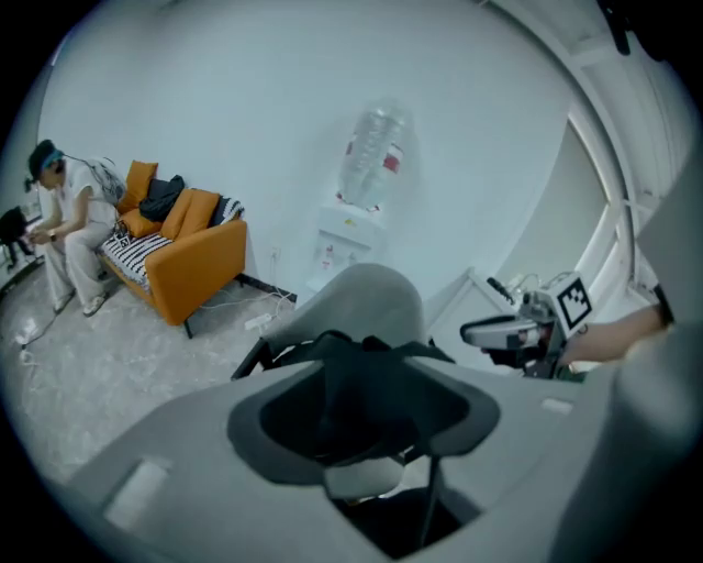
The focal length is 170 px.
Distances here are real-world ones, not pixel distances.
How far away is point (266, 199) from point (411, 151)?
927 millimetres

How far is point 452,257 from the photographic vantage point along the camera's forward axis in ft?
3.508

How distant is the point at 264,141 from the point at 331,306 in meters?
1.082

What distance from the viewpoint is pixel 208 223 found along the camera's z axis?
860mm

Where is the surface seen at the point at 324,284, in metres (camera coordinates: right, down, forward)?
(-0.168, 0.018, 0.866)

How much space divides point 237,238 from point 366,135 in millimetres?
1001

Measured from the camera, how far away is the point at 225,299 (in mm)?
1099

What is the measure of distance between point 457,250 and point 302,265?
1.100 meters

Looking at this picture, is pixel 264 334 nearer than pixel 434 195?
Yes

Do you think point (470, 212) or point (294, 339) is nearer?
point (294, 339)

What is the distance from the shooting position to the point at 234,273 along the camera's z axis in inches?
42.23

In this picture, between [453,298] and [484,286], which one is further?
[453,298]

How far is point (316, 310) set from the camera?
457mm

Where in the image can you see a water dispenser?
[352, 236]

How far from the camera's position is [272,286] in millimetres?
1286

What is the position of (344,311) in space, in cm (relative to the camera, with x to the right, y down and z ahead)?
(-3.7, 9.6, 51.0)

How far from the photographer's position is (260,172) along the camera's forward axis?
33.44 inches

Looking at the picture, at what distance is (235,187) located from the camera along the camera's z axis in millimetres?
890
